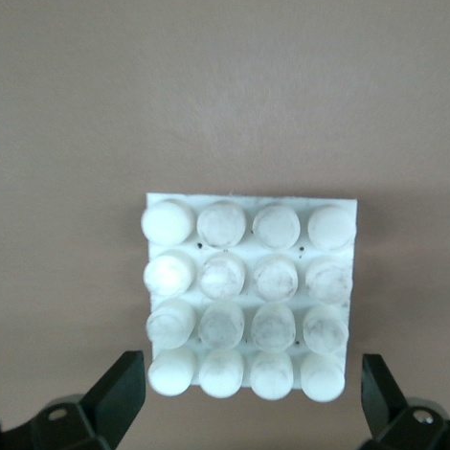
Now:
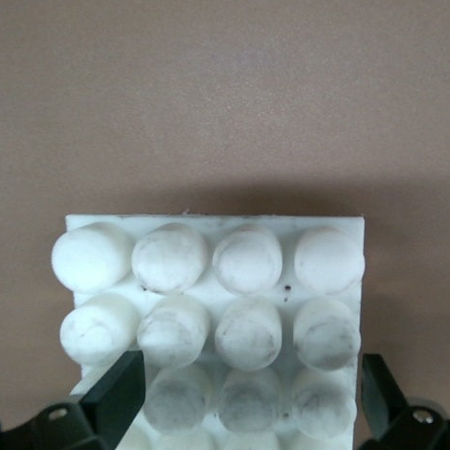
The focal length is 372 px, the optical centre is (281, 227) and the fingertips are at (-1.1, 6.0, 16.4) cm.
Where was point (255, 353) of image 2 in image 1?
[279, 290]
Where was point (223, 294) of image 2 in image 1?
[257, 251]
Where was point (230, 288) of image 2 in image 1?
[264, 244]
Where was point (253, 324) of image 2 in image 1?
[279, 269]
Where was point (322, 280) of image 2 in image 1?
[327, 239]
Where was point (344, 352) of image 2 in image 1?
[340, 291]
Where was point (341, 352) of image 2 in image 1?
[338, 291]
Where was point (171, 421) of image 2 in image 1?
[219, 338]
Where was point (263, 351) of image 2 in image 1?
[285, 289]
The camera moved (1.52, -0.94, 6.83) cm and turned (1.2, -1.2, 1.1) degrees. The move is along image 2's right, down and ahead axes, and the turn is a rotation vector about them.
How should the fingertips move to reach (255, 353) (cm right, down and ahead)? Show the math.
Match in image 1: (279, 290)
Lens distortion: small
With the camera's turn undone = (279, 290) rotated by (-1.2, 1.2, -1.1) degrees = (288, 298)
Parallax in y = 298 − 353 = -55 px
Pixels from centre = 298 − 227 = 71 px
Depth = (focal length × move down − pixels from centre × move ahead) / parallax = (372 × (-0.94) − 71 × 6.83) / (-55) = (-349.68 − 484.93) / (-55) = -834.61 / (-55) = 15.2 cm
Right of the camera = (x − centre x) × depth / focal length = (255 − 281) × 15.2 / 372 = -1.1 cm
Down from the camera = (y − centre y) × depth / focal length = (353 − 227) × 15.2 / 372 = 5.1 cm
From the fingertips = (right, down, depth) − fingertips = (-1.1, 5.1, 15.2) − (-1.1, 6.0, 16.4) = (0.0, -0.9, -1.2) cm
Between the fingers? yes
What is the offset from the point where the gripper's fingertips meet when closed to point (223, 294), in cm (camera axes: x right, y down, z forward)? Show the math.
Match in image 1: (257, 251)
Lens distortion: small
With the camera's turn undone = (257, 251) rotated by (-1.2, 1.2, -1.1) degrees = (265, 259)
Parallax in x = 265 − 223 = 42 px
Pixels from centre = 265 − 281 = -16 px
Depth = (focal length × move right − pixels from centre × move ahead) / parallax = (372 × 1.52 − (-16) × 6.83) / 42 = (565.44 − (-109.28)) / 42 = 674.72 / 42 = 16.1 cm
Right of the camera = (x − centre x) × depth / focal length = (223 − 281) × 16.1 / 372 = -2.5 cm
Down from the camera = (y − centre y) × depth / focal length = (294 − 227) × 16.1 / 372 = 2.9 cm
From the fingertips = (right, down, depth) − fingertips = (-2.5, 2.9, 16.1) − (-1.1, 6.0, 16.4) = (-1.4, -3.1, -0.3) cm
Between the fingers? no
